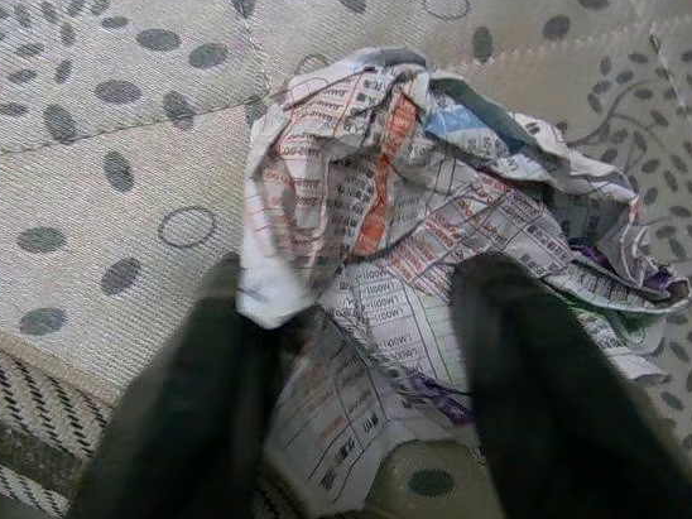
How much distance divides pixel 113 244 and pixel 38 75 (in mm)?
40

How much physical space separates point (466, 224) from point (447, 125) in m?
0.019

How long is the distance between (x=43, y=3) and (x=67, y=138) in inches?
1.20

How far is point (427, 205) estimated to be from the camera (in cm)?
10.0

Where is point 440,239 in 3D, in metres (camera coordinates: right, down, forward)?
(0.018, -0.004, 0.101)

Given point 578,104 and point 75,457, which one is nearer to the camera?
point 75,457

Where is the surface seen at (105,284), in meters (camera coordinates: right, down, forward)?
(-0.044, 0.005, 0.093)

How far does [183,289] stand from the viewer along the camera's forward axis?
9.8 cm

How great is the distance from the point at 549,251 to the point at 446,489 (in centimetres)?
5.1

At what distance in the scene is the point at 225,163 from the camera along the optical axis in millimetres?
102

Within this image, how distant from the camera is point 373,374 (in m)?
0.098

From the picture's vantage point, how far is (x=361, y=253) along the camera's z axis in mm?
95

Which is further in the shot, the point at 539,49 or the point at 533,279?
the point at 539,49

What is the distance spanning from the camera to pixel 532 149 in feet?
0.345

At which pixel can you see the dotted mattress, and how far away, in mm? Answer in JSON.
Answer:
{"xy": [61, 133], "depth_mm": 99}

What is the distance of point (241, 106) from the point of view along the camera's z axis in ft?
0.346

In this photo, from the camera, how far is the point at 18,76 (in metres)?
0.100
